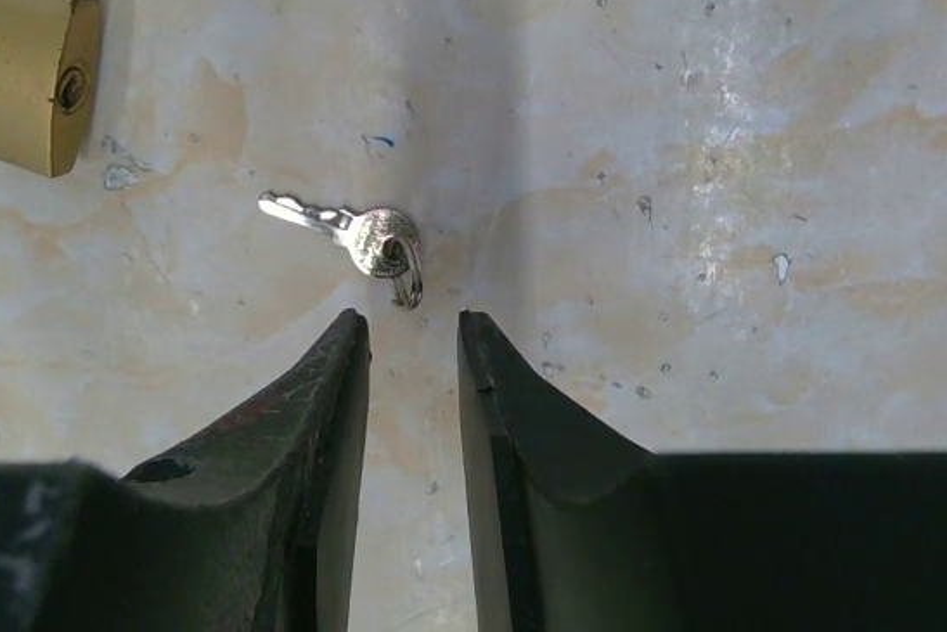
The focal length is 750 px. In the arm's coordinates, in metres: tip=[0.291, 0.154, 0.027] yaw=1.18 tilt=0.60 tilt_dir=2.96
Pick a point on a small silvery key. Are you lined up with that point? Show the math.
Small silvery key: pixel (378, 234)
Going straight down, the gripper lands at: (426, 299)
Gap right in the image ≈ -0.010 m
Gap up in the image ≈ 0.014 m
Image right, in the arm's axes = (cos(yaw), sin(yaw)) = (cos(1.18), sin(1.18)) = (0.381, 0.925)
Image up, in the arm's axes = (-sin(yaw), cos(yaw)) = (-0.925, 0.381)
Move = gap right × image right + gap up × image up = -0.010 × (0.381, 0.925) + 0.014 × (-0.925, 0.381) = (-0.017, -0.004) m
New position = tip + move = (0.291, 0.154) + (-0.017, -0.004) = (0.274, 0.150) m
Distance to move = √((-0.017)² + (-0.004)²) = 0.017 m
Lined up (within 0.02 m)? 0.017 < 0.02, so yes
